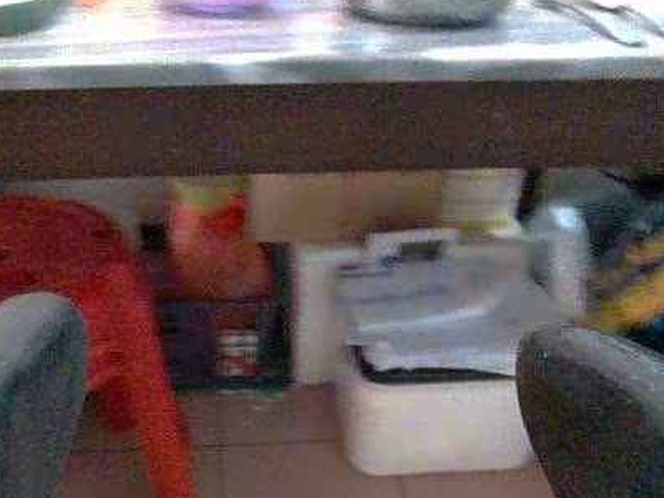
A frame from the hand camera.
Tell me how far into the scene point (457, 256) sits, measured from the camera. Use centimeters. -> 111.1 centimetres
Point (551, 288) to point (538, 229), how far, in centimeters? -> 10.9 centimetres
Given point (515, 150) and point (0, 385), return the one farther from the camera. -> point (515, 150)
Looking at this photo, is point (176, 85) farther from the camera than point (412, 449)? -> no
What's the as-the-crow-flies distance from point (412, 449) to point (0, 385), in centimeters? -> 103.0 centimetres
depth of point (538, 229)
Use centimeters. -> 118.8 centimetres
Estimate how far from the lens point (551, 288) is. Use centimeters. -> 113.5 centimetres
